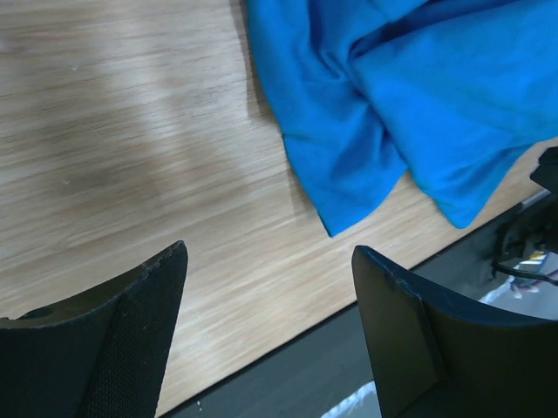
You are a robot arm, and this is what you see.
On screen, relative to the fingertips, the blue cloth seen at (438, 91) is higher.
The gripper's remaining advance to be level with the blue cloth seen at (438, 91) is 68 mm.
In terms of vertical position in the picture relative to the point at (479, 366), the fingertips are further up.
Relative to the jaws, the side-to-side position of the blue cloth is 81 mm to the right.
